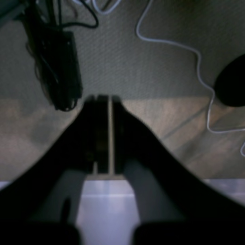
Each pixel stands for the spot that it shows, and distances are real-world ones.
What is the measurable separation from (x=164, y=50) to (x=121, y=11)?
0.153 meters

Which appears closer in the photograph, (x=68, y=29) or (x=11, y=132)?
(x=68, y=29)

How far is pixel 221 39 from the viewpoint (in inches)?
20.13

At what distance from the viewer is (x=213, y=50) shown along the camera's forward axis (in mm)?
528

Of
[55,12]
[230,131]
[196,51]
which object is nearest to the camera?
[55,12]

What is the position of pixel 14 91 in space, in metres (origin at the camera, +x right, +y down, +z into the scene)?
(-0.330, -0.094, 0.546)

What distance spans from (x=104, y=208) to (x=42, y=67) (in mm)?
678

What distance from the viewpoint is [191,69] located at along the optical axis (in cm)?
55.8

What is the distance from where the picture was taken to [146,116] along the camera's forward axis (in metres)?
0.657

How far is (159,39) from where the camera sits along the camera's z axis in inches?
19.38

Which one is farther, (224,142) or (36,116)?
(224,142)

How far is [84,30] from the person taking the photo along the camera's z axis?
454 mm

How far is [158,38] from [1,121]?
0.564 m

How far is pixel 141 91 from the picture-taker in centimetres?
58.9

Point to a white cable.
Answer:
(211, 103)

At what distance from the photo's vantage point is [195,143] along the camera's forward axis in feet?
2.518

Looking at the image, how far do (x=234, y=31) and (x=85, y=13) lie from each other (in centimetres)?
38.2

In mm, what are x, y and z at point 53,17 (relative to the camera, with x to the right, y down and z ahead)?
(-158, -241, 415)
